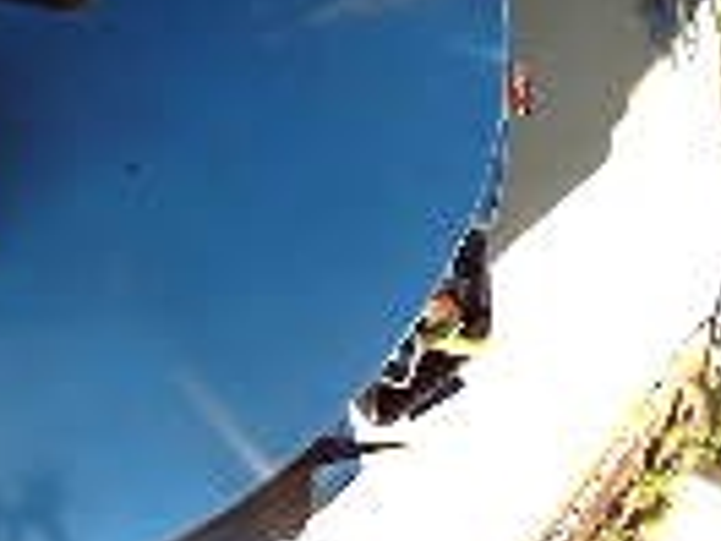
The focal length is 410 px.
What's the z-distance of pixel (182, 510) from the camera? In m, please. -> 0.271 m
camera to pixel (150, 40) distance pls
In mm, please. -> 220 mm
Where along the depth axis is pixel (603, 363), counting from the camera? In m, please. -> 3.276 m
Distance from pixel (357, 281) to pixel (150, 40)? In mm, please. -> 235 mm
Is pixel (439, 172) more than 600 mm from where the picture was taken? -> no
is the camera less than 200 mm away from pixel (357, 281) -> no
